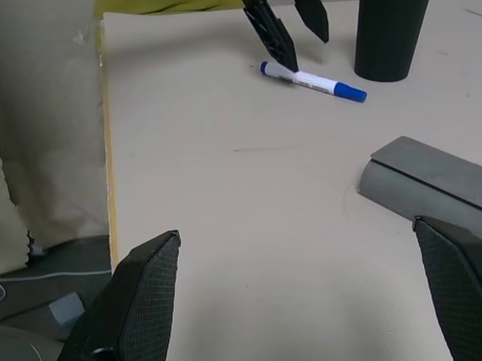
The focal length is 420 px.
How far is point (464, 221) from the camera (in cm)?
24.1
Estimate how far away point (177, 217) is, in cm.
27.2
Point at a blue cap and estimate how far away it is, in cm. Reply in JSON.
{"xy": [342, 91], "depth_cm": 40.4}
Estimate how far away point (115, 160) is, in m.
0.317
